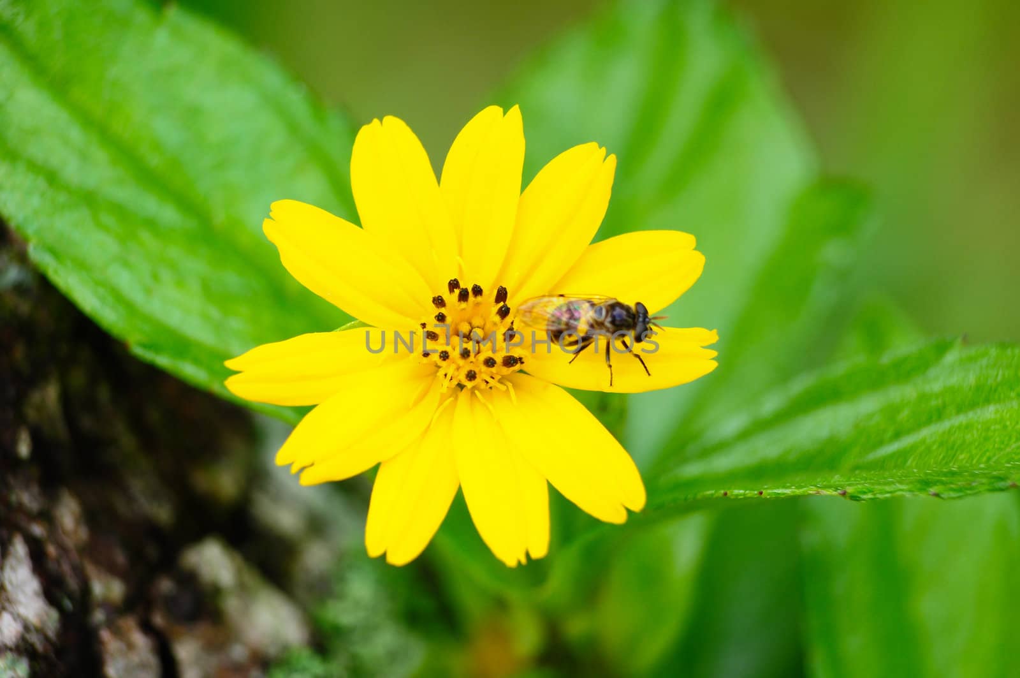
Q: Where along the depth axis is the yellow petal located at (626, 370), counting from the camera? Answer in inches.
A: 2.4 inches
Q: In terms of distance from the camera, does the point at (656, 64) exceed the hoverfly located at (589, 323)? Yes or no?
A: yes
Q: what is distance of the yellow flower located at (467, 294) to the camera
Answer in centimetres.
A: 6.7 centimetres
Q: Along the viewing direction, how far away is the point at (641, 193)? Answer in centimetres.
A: 9.3 centimetres
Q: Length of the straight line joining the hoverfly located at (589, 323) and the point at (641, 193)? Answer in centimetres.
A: 3.3 centimetres
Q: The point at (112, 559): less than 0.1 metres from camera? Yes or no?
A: yes
